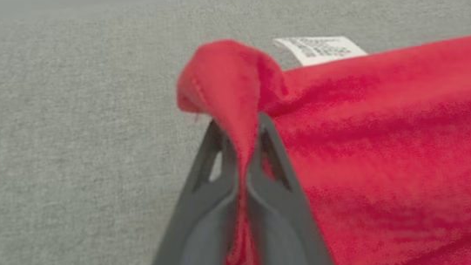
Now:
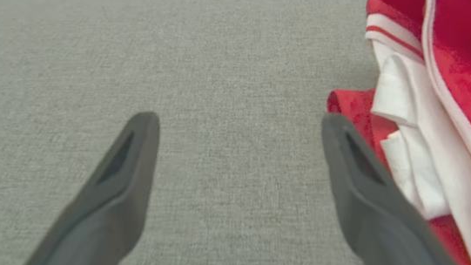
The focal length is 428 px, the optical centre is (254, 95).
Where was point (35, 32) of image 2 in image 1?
out of view
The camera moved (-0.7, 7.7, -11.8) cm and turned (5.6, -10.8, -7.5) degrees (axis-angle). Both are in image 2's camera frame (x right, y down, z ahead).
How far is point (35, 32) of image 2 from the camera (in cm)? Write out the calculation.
Same point in image 1: out of view, so can't triangulate
Estimated depth: about 33.0 cm
